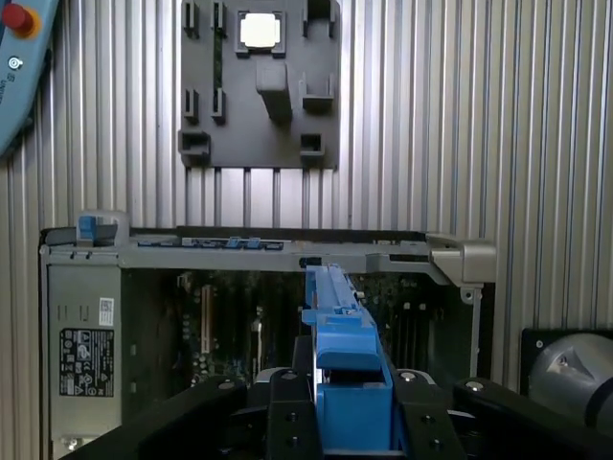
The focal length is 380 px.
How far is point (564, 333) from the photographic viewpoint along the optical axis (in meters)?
0.513

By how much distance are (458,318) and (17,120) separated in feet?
1.872

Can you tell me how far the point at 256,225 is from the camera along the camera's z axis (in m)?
0.503

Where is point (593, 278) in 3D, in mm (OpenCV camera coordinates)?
(394, 59, 515)

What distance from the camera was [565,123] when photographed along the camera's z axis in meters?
0.507

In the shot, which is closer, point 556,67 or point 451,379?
point 451,379

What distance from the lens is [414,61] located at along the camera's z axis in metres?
0.511

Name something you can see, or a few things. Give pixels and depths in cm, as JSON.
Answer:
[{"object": "disk", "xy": [337, 336], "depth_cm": 12.3}]

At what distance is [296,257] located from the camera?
1.106ft

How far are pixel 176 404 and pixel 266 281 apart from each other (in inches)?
15.28

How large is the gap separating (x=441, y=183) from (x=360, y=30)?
23.5cm

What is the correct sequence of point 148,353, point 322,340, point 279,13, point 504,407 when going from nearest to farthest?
point 504,407 < point 322,340 < point 148,353 < point 279,13

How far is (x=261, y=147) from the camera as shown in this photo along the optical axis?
19.50 inches

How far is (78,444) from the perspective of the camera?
0.347 meters

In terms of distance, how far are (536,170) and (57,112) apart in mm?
644

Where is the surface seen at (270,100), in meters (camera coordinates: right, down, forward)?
(-0.038, -0.142, 0.399)

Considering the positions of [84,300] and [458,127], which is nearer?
[84,300]

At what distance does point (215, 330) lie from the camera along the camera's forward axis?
488mm
